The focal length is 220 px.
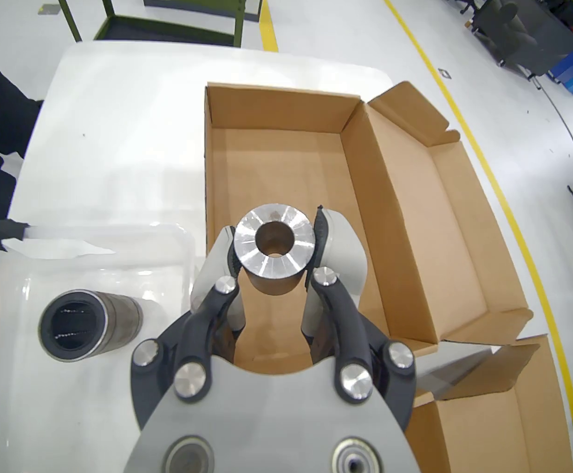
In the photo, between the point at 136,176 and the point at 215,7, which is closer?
the point at 136,176

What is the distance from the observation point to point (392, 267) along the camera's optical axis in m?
0.26

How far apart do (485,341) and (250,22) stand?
6.278 feet

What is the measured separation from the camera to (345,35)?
58.39 inches

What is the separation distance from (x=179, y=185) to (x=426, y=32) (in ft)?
9.09

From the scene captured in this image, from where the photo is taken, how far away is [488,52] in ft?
6.64

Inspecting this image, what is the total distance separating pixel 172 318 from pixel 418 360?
0.29 metres

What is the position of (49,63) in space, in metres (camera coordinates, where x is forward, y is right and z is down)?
(0.893, -1.142, -0.830)

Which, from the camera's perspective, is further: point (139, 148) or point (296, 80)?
point (296, 80)

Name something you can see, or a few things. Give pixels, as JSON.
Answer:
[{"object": "bushing", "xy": [276, 244]}]

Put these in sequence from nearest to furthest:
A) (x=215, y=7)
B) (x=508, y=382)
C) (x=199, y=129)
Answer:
1. (x=508, y=382)
2. (x=199, y=129)
3. (x=215, y=7)

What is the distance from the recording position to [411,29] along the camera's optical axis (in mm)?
1762

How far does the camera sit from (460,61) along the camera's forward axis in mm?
1770

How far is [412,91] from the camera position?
286 millimetres

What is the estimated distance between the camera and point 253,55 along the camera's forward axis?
1.212 feet

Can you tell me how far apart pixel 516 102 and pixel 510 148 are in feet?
2.49

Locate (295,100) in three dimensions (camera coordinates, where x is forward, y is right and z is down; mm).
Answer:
(280, 10, -179)

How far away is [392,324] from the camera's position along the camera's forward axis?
264 mm
